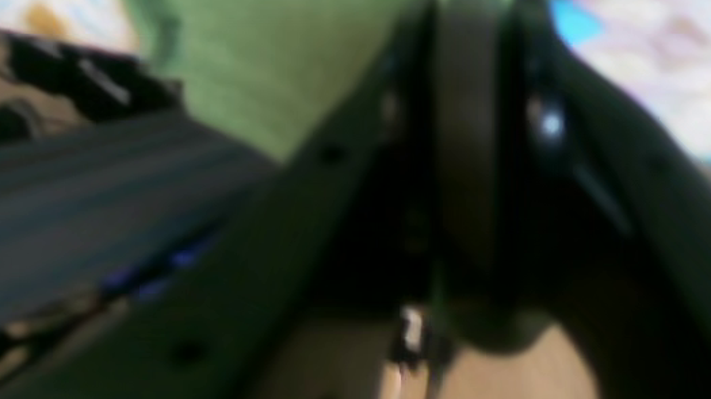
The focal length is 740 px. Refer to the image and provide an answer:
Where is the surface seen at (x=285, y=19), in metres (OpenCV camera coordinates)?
(-0.015, -0.040, 0.164)

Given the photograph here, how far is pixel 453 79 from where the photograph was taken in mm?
96

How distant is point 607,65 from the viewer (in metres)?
0.152

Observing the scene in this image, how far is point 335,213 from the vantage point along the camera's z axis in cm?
7.8

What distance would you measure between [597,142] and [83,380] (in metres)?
0.055

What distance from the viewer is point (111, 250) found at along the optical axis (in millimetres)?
384

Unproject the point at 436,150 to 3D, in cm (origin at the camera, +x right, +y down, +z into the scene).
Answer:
(1.1, -0.6, 9.7)

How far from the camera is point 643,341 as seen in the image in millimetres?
72

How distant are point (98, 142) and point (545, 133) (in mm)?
361

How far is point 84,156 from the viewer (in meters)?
0.399

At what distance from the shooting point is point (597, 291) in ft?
0.274

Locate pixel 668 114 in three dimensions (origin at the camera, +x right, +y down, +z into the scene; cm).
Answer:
(6.7, -1.8, 14.9)

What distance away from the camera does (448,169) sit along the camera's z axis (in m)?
0.097

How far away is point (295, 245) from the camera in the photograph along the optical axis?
7.4cm
